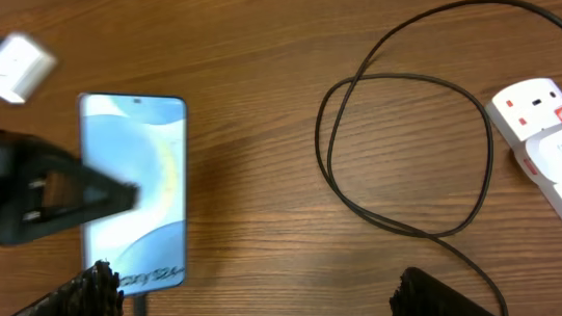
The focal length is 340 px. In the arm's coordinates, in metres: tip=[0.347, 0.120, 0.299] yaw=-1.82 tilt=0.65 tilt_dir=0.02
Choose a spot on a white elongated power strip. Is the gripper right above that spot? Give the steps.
White elongated power strip: pixel (530, 107)
Spot straight below the gripper: (316, 242)
Error right in the image ~ 0.223 m
Error up in the image ~ 0.140 m
Image right, in the arm's axes = (cos(yaw), sin(yaw)) = (cos(-1.82), sin(-1.82)) = (-0.247, -0.969)
Image up, in the arm's axes = (-sin(yaw), cos(yaw)) = (0.969, -0.247)
Move = error right * image right + error up * image up = 0.223 * (-0.247, -0.969) + 0.140 * (0.969, -0.247) = (0.081, -0.251) m
Goal = tip + move = (0.347, 0.120) + (0.081, -0.251) = (0.428, -0.131) m
Length of the move = sqrt(0.081**2 + (-0.251)**2) = 0.264 m
Lined up (within 0.02 m)? 0.264 >= 0.02, so no
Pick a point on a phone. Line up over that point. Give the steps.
Phone: pixel (133, 124)
Spot straight below the gripper: (316, 242)
Error right in the image ~ -0.122 m
Error up in the image ~ 0.090 m
Image right, in the arm's axes = (cos(yaw), sin(yaw)) = (cos(-1.82), sin(-1.82)) = (-0.247, -0.969)
Image up, in the arm's axes = (-sin(yaw), cos(yaw)) = (0.969, -0.247)
Move = error right * image right + error up * image up = -0.122 * (-0.247, -0.969) + 0.090 * (0.969, -0.247) = (0.117, 0.096) m
Goal = tip + move = (0.347, 0.120) + (0.117, 0.096) = (0.464, 0.216) m
Length of the move = sqrt(0.117**2 + 0.096**2) = 0.151 m
Lined up already (within 0.02 m)? 0.151 >= 0.02, so no
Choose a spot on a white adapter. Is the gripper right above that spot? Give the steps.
White adapter: pixel (15, 68)
Spot straight below the gripper: (316, 242)
Error right in the image ~ -0.158 m
Error up in the image ~ 0.104 m
Image right, in the arm's axes = (cos(yaw), sin(yaw)) = (cos(-1.82), sin(-1.82)) = (-0.247, -0.969)
Image up, in the arm's axes = (-sin(yaw), cos(yaw)) = (0.969, -0.247)
Move = error right * image right + error up * image up = -0.158 * (-0.247, -0.969) + 0.104 * (0.969, -0.247) = (0.140, 0.127) m
Goal = tip + move = (0.347, 0.120) + (0.140, 0.127) = (0.487, 0.247) m
Length of the move = sqrt(0.140**2 + 0.127**2) = 0.189 m
Lined up (within 0.02 m)? 0.189 >= 0.02, so no
